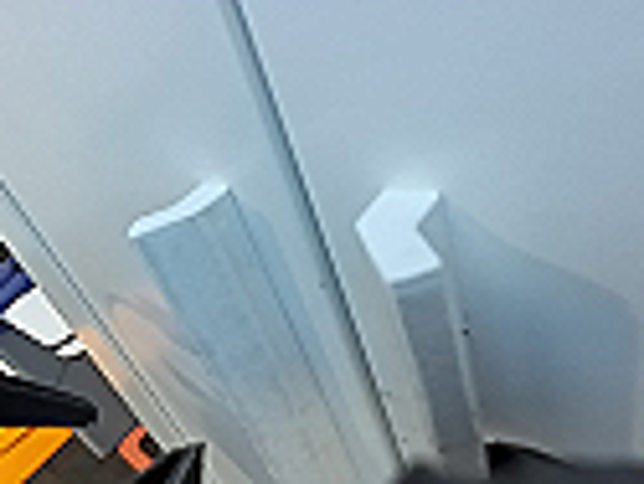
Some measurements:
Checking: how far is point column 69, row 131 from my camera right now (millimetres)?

181 millimetres

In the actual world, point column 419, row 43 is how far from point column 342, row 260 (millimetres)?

62 millimetres

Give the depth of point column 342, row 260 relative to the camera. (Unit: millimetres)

127 millimetres

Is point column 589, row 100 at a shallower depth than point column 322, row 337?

yes

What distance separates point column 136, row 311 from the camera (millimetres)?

276 millimetres

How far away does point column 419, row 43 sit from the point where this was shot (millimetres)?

81 millimetres

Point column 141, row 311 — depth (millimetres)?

270 millimetres

